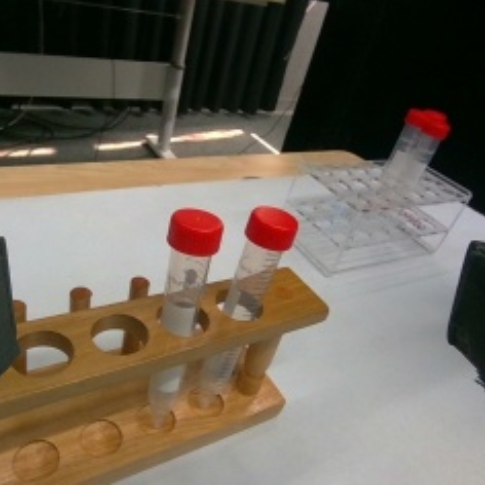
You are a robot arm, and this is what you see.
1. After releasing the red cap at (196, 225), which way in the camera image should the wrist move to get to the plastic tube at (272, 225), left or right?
Right.
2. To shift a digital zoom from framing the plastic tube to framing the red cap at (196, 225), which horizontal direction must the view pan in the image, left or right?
Left.
